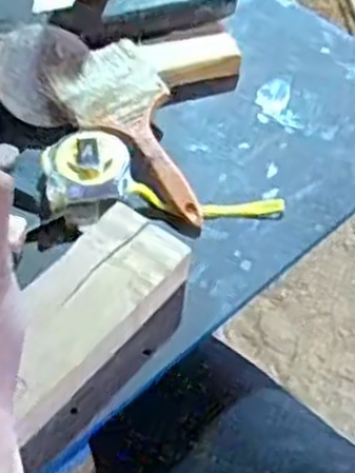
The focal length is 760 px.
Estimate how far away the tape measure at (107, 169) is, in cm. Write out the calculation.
Edges: (44, 195), (283, 199)
Real span: about 19.5 cm
Span in pixels = sqrt((283 - 44)^2 + (199 - 195)^2) = 239 px
Depth = focal length * real span / span in pixels = 760 * 19.5 / 239 = 62.0 cm
